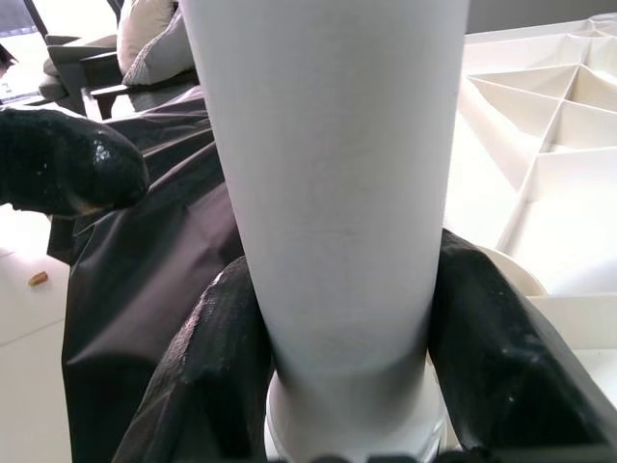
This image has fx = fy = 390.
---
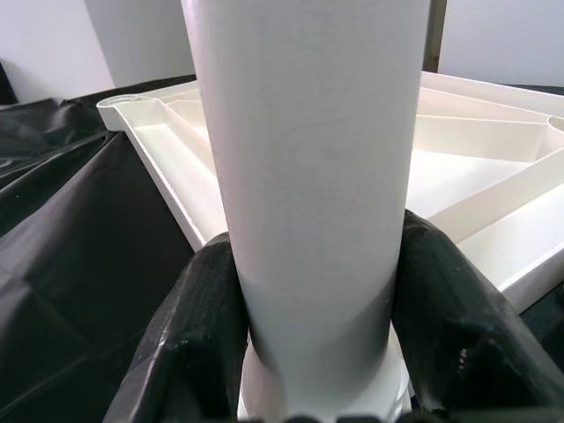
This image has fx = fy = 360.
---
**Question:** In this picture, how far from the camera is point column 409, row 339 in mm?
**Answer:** 69

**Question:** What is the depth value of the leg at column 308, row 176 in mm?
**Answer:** 57

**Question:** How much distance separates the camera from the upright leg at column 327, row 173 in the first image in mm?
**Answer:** 52

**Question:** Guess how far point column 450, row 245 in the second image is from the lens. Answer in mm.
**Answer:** 72

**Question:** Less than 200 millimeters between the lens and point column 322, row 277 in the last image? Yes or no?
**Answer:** yes

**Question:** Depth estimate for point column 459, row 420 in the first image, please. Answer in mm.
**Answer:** 68

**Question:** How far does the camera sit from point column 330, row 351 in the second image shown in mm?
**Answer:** 72

